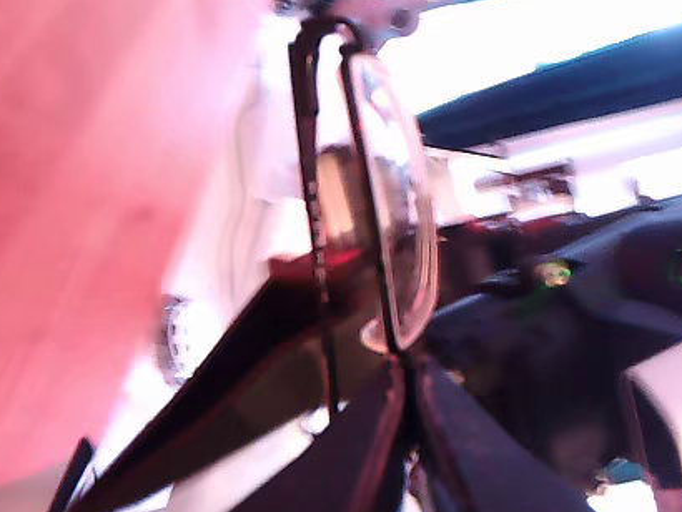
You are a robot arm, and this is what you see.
What's the range from the camera to the point at [102, 5], in cm? A rough figure will do. Just the number. 38
Kindly provide the distance between the point at [619, 34] and the point at [102, 5]. Answer in cm. A rough figure will do. Just the number. 385
Find the distance between the point at [626, 433] and the camera. Answer in cm. A rough figure will do. Just the number. 22
What's the distance from my viewpoint to the point at [611, 467], in cm? A rough figure will do. Just the number. 21
